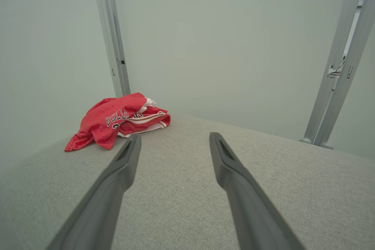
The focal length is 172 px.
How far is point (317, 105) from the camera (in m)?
0.567
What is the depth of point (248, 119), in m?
0.733
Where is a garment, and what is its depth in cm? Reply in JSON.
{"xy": [116, 120], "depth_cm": 40.2}
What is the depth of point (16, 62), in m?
0.626
